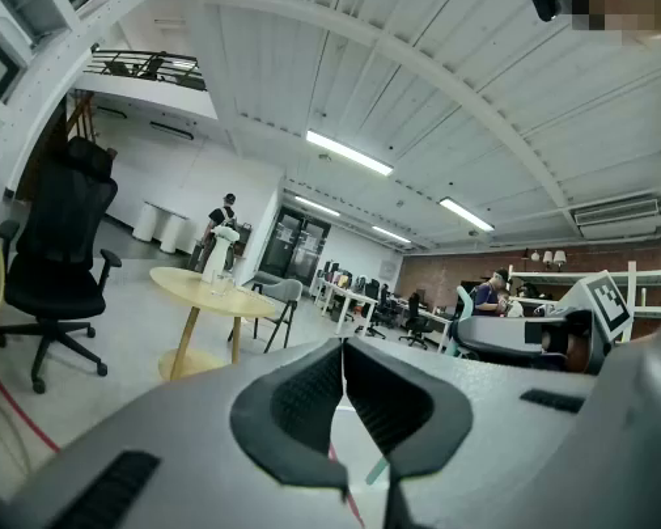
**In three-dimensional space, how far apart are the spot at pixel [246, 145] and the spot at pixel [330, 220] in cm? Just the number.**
271

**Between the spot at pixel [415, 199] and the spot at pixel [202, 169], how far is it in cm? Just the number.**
467

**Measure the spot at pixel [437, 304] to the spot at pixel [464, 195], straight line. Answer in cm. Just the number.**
308

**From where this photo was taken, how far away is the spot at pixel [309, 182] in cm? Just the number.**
466

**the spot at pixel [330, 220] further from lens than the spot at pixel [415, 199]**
Yes.

